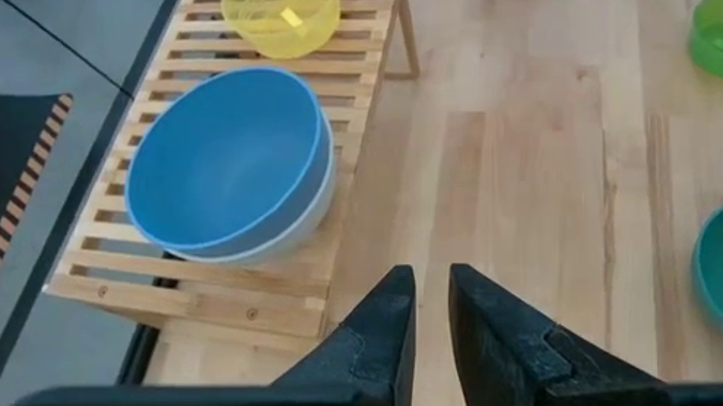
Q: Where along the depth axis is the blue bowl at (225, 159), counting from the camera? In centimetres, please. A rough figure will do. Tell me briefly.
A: The distance between the lens and the blue bowl at (225, 159) is 39 centimetres.
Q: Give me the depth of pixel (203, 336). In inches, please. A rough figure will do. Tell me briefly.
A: Pixel (203, 336) has a depth from the camera of 22 inches.
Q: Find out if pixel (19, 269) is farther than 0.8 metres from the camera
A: Yes.
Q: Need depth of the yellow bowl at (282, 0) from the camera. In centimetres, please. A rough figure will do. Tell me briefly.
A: The distance between the lens and the yellow bowl at (282, 0) is 50 centimetres.
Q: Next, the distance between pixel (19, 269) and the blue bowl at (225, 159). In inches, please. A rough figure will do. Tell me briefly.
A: distance from pixel (19, 269) to the blue bowl at (225, 159) is roughly 71 inches
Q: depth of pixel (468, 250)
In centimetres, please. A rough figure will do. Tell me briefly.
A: The distance between the lens and pixel (468, 250) is 53 centimetres.
